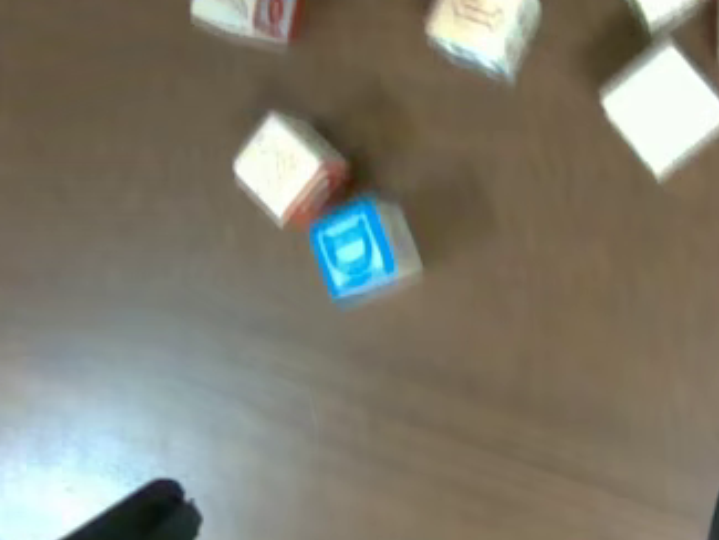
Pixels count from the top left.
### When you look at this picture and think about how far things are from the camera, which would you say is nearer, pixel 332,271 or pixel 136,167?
Pixel 332,271

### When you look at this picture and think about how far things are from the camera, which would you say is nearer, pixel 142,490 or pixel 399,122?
Pixel 142,490

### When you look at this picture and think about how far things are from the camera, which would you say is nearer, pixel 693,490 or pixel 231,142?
Pixel 693,490

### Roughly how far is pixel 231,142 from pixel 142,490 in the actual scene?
259 mm

